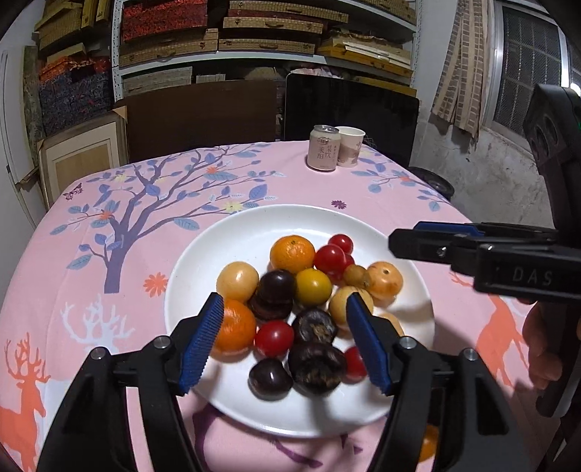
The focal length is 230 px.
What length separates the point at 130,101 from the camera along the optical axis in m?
0.847

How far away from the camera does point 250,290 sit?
19.4 cm

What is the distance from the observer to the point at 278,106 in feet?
3.887

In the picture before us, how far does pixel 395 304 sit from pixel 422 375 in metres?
0.188

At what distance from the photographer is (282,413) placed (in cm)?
13.4

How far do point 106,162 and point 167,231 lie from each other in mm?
1066

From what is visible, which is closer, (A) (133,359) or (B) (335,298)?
(A) (133,359)

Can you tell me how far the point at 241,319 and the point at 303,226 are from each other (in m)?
0.164

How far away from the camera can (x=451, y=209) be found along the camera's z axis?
1.321 ft

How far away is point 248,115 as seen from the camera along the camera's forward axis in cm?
114.0

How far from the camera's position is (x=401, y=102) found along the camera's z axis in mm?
1254

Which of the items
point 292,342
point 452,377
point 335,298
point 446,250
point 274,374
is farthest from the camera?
point 335,298

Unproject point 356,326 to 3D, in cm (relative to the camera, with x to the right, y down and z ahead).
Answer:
(3.1, 4.3, 10.0)

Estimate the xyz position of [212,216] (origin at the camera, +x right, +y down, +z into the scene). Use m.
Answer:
(-0.115, -0.028, 0.329)

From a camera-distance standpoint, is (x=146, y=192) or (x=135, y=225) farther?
(x=146, y=192)

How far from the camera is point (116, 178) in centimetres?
40.4

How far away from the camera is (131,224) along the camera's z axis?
29.4cm

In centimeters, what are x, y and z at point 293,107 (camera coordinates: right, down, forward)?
(2.0, -68.7, 111.2)

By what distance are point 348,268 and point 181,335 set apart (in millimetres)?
169

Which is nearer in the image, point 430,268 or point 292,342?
point 292,342

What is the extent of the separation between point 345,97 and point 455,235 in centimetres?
133.4

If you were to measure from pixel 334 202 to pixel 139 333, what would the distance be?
342 mm

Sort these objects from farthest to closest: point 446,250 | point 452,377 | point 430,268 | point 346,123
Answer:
point 346,123, point 430,268, point 446,250, point 452,377
